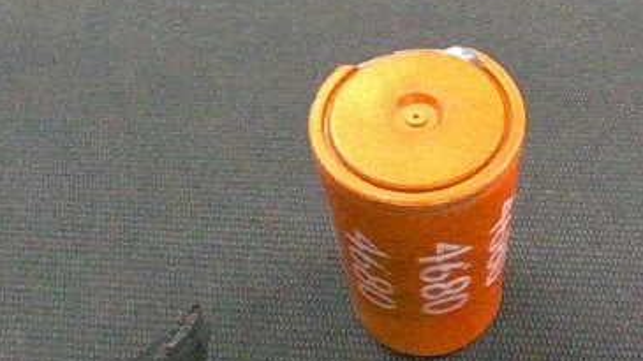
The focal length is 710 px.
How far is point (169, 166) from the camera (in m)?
0.250
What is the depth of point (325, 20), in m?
0.295
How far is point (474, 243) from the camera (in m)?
0.158
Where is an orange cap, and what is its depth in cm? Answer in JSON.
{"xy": [418, 201], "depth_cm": 14.1}
